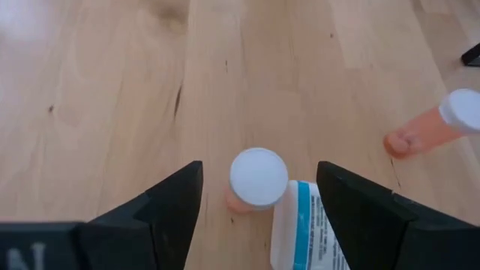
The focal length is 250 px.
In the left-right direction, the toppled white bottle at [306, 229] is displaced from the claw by 2.3 cm to the right.
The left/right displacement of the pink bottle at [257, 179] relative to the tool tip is 0.2 cm to the left.
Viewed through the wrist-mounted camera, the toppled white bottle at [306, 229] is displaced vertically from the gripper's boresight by 3.0 cm down.
